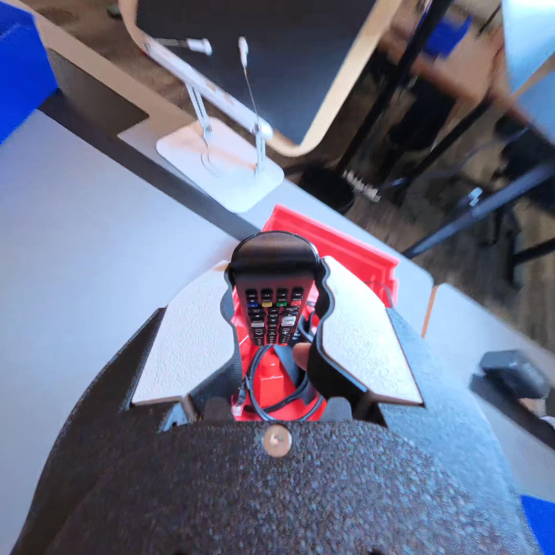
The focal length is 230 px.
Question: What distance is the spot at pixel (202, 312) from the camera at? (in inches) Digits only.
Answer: 3.5

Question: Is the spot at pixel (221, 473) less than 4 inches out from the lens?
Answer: Yes.

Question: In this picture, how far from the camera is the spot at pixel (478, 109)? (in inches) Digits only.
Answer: 49.8

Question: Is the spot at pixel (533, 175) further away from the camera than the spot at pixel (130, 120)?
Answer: No.

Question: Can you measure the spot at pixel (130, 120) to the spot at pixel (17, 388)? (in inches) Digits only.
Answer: 19.0

